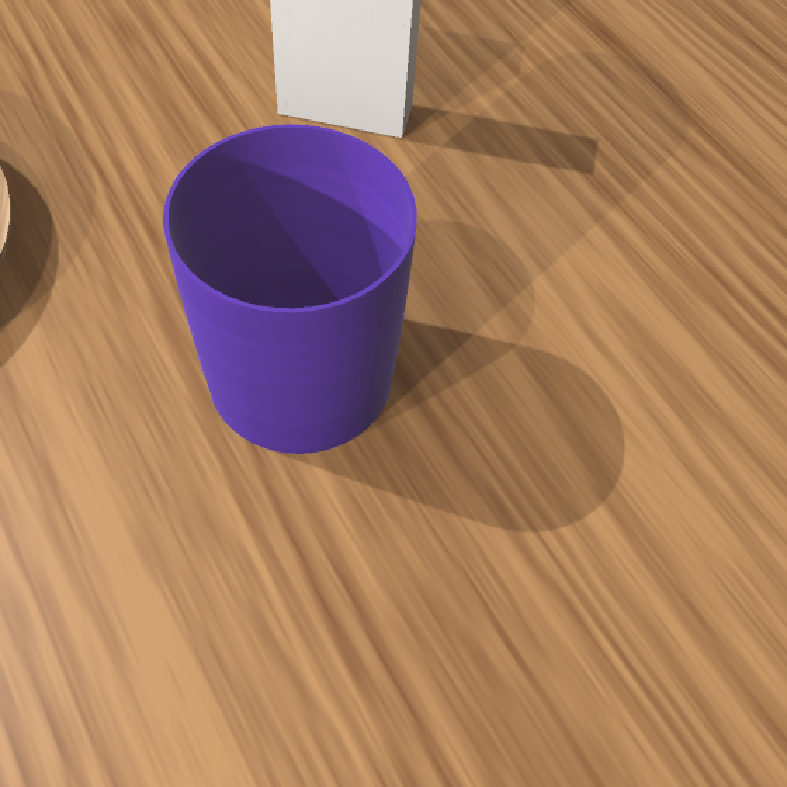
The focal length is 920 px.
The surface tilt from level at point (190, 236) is 89 degrees.
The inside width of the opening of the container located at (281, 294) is 6.0 centimeters.
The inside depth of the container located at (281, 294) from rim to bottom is 6.8 centimeters.
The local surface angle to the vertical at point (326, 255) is 2 degrees.
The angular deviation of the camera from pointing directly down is 32 degrees.
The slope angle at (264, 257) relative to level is 88 degrees.
